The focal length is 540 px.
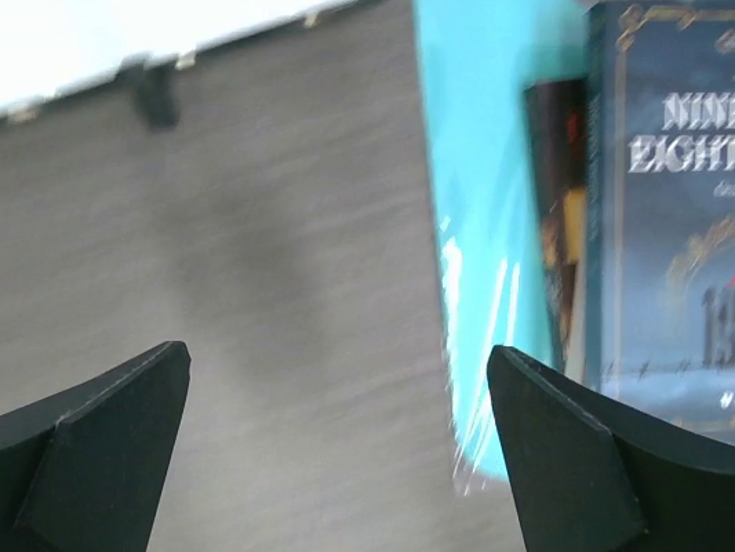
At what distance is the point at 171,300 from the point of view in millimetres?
272

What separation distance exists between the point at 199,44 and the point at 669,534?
0.794ft

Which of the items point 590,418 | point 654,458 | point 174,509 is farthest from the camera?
point 174,509

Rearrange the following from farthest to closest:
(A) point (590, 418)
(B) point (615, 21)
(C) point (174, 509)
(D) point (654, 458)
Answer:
(C) point (174, 509) > (B) point (615, 21) > (A) point (590, 418) > (D) point (654, 458)

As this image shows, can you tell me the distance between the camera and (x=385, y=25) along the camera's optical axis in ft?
0.919

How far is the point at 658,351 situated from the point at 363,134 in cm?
17.8

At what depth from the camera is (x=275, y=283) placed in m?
0.280

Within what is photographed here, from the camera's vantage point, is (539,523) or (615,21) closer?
(539,523)

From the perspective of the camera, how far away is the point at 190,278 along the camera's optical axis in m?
0.273

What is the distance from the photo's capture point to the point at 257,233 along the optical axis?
27.7cm

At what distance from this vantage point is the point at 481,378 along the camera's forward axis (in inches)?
11.77

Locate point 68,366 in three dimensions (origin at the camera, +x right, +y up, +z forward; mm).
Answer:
(-153, -46, 266)

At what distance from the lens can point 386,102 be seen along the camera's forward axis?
0.928 ft

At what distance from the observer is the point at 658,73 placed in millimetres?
253

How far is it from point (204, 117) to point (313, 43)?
2.63 inches

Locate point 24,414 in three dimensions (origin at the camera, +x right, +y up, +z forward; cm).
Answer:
(-5.8, -2.3, 8.8)

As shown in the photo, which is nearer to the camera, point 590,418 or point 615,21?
point 590,418

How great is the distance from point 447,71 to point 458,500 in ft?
0.771

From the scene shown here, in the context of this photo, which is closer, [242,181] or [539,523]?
[539,523]

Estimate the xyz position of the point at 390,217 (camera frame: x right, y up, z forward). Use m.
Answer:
(0.012, 0.031, 0.287)

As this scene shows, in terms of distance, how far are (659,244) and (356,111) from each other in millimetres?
161

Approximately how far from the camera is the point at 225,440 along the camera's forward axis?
0.281 meters

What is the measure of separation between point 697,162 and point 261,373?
235 mm
